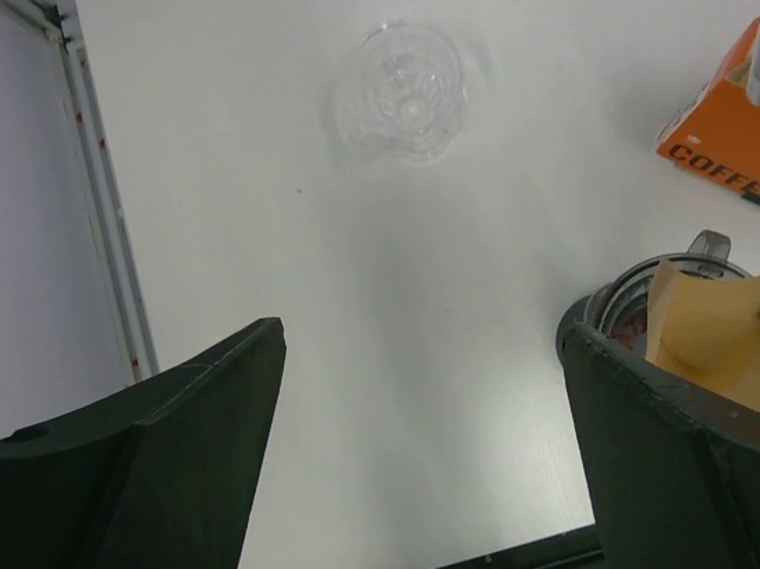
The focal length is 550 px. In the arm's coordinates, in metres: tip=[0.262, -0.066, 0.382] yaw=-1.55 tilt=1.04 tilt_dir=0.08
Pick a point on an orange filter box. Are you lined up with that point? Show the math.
Orange filter box: pixel (735, 143)
Going straight down, the gripper lands at: (469, 353)
Error right in the picture ≈ 0.219 m
Error up in the picture ≈ 0.161 m
Picture right, in the arm's axes = (cos(yaw), sin(yaw)) = (cos(-1.55), sin(-1.55)) = (0.021, -1.000)
Picture up, in the arm's axes = (-sin(yaw), cos(yaw)) = (1.000, 0.021)
Move = error right × picture right + error up × picture up = 0.219 × (0.021, -1.000) + 0.161 × (1.000, 0.021) = (0.166, -0.216) m
Goal = tip + move = (0.262, -0.066) + (0.166, -0.216) = (0.428, -0.282) m
Distance to move = √(0.166² + (-0.216)²) = 0.272 m
Lined up (within 0.02 m)? 0.272 ≥ 0.02, so no
